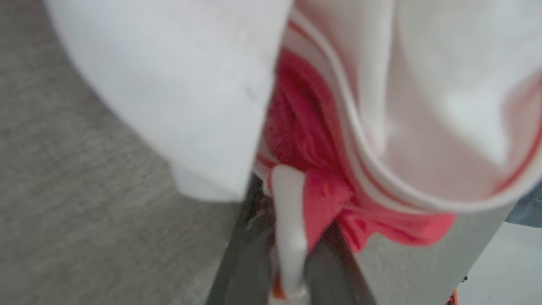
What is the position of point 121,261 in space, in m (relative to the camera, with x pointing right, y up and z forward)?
(-0.038, -0.027, 0.089)

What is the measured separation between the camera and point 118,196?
8.5cm

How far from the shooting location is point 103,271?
0.09 metres

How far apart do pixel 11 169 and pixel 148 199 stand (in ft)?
0.10

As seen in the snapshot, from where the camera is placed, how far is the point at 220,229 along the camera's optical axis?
0.10 meters

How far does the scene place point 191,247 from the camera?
97mm

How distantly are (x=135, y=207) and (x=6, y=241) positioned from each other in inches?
1.08

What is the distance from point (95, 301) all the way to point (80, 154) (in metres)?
0.04

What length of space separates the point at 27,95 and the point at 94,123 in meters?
0.01

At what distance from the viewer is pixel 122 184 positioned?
8.5 cm

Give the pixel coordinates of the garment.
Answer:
(320,150)

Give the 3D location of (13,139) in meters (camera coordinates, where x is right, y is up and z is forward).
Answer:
(-0.056, 0.003, 0.074)

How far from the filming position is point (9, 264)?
78 mm

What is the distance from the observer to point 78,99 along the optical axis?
77mm

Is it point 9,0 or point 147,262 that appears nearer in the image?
point 9,0

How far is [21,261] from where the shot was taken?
79 mm
